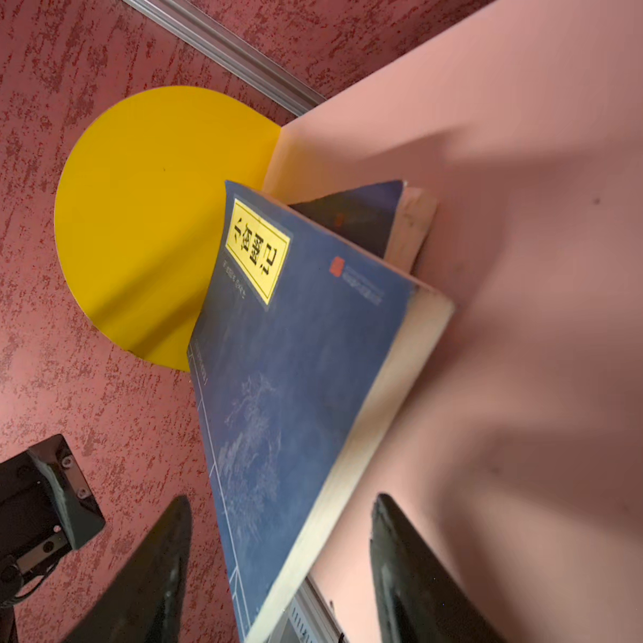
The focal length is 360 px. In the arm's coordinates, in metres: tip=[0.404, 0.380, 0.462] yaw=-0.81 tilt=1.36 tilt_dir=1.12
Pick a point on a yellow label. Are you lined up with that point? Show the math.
Yellow label: at (258, 244)
Where the gripper would land if it went straight down: (323, 527)
Gap right in the image ≈ -0.024 m
Gap up in the image ≈ 0.130 m
Image right, in the arm's axes = (cos(yaw), sin(yaw)) = (cos(-0.81), sin(-0.81)) = (0.689, -0.724)
Image up, in the arm's axes = (-sin(yaw), cos(yaw)) = (0.724, 0.689)
Move = gap right * image right + gap up * image up = -0.024 * (0.689, -0.724) + 0.130 * (0.724, 0.689) = (0.078, 0.107) m
New position = tip + move = (0.404, 0.380) + (0.078, 0.107) = (0.482, 0.487) m
Distance to move = sqrt(0.078^2 + 0.107^2) = 0.132 m
Lined up (within 0.02 m)? 0.132 >= 0.02, so no
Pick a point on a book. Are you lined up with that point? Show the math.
Book: at (319, 327)
Where the gripper would land if it went straight down: (323, 527)
Gap right in the image ≈ 0.014 m
Gap up in the image ≈ 0.054 m
Image right, in the arm's axes = (cos(yaw), sin(yaw)) = (cos(-0.81), sin(-0.81)) = (0.689, -0.724)
Image up, in the arm's axes = (-sin(yaw), cos(yaw)) = (0.724, 0.689)
Move = gap right * image right + gap up * image up = 0.014 * (0.689, -0.724) + 0.054 * (0.724, 0.689) = (0.049, 0.027) m
New position = tip + move = (0.404, 0.380) + (0.049, 0.027) = (0.453, 0.407) m
Distance to move = sqrt(0.049^2 + 0.027^2) = 0.056 m
Lined up (within 0.02 m)? 0.056 >= 0.02, so no
